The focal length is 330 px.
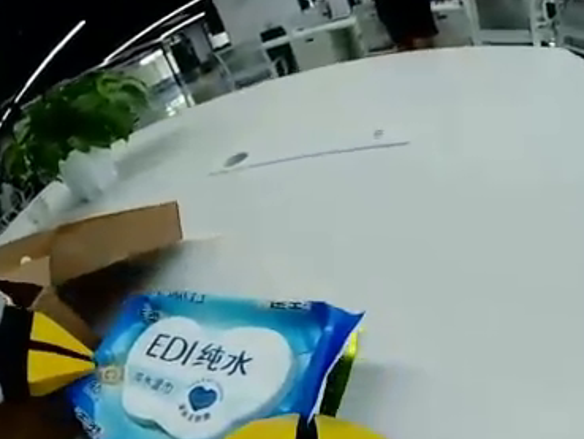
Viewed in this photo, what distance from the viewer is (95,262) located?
0.776 ft

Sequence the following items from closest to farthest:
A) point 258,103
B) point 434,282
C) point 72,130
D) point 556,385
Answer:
point 556,385 < point 434,282 < point 72,130 < point 258,103

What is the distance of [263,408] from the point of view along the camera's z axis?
12.4 centimetres

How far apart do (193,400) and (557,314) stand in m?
0.20

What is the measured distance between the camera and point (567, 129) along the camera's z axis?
0.929 feet

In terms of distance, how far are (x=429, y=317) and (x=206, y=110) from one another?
0.96 metres

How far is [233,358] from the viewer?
150 millimetres

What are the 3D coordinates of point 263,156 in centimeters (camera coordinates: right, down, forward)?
(-4.0, -9.0, 46.8)

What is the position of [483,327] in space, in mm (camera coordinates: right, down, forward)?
(107, 58, 158)

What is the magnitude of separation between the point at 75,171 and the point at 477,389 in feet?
2.68

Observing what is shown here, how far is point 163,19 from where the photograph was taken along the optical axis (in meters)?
5.01

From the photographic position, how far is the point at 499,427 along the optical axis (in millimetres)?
111

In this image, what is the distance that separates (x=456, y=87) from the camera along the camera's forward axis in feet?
1.54

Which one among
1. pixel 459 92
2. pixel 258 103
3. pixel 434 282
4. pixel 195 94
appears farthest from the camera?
pixel 195 94

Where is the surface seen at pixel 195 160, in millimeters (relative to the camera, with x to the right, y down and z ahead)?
(-172, -107, 579)

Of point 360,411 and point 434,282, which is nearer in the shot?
point 360,411

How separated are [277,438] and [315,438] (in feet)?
0.04

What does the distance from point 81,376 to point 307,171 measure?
0.996 ft

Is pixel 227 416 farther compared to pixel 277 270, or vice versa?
pixel 277 270

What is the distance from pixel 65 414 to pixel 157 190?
1.312 ft

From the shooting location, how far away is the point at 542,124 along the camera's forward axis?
0.31m

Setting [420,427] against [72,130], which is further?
[72,130]

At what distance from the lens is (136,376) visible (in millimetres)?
154
